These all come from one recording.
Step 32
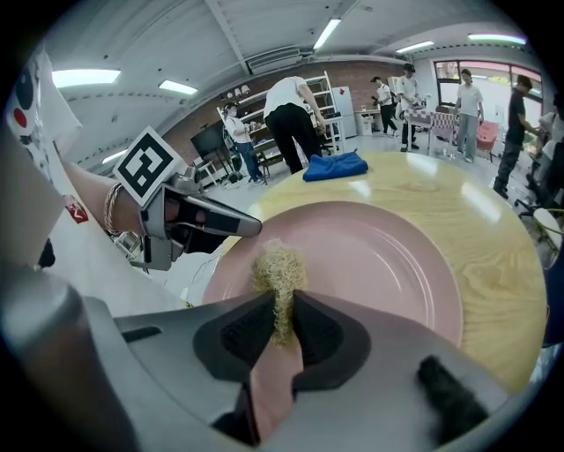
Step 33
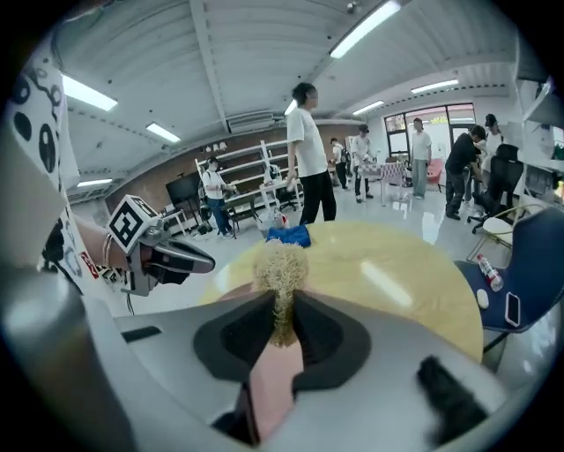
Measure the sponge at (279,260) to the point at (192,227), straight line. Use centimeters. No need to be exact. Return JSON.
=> {"result_cm": 487}
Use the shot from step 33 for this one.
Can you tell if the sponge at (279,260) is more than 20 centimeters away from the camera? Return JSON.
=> {"result": false}
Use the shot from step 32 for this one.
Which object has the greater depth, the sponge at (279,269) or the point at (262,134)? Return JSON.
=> {"result": "point at (262,134)"}
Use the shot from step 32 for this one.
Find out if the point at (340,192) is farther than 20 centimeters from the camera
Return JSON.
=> {"result": true}
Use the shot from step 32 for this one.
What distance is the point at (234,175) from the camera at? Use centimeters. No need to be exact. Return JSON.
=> {"result_cm": 331}
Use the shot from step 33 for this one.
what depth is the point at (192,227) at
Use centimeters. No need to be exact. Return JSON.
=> {"result_cm": 390}
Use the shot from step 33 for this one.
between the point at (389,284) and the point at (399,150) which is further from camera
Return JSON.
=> {"result": "point at (399,150)"}
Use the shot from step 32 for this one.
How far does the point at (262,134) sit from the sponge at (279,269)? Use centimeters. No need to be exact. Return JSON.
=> {"result_cm": 439}
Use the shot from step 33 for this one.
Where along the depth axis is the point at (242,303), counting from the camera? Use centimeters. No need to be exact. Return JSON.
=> {"result_cm": 8}
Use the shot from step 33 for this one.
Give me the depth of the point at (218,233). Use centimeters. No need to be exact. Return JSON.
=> {"result_cm": 299}
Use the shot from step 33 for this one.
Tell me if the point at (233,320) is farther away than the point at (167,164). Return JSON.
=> {"result": false}
